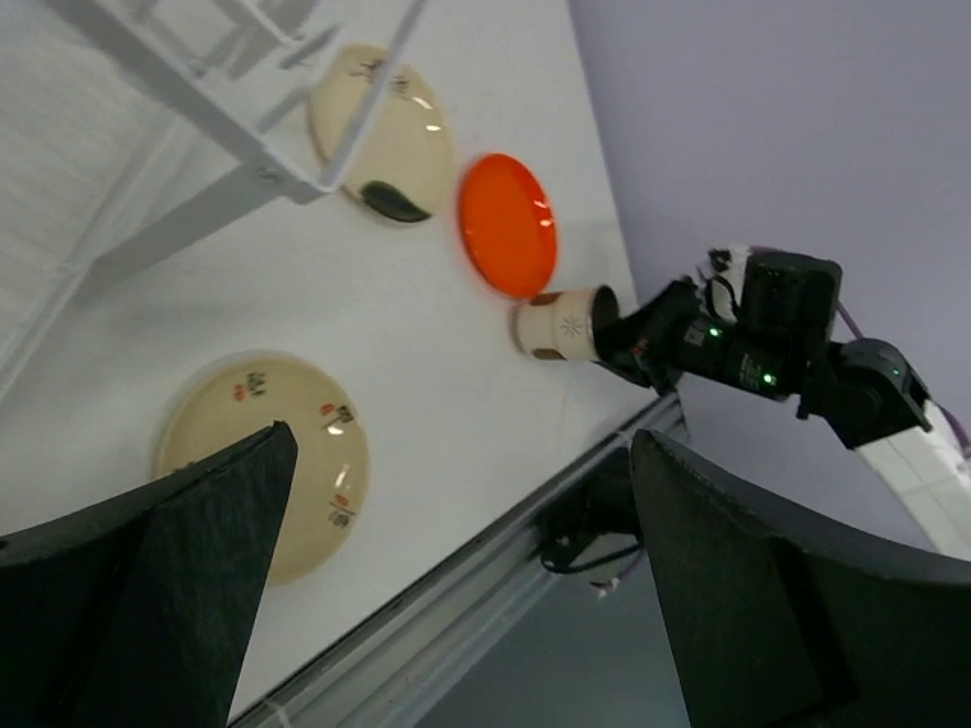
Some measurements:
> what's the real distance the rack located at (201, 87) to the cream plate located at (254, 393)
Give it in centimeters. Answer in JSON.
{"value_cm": 28.1}
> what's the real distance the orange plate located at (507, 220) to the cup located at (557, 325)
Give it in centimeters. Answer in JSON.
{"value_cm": 12.8}
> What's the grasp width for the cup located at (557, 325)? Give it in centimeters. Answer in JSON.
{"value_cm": 6.8}
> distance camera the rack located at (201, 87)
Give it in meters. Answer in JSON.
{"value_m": 0.152}
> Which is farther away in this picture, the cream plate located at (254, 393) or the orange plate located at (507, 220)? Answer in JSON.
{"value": "orange plate"}
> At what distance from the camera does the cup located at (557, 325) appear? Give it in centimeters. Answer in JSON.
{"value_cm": 60.2}
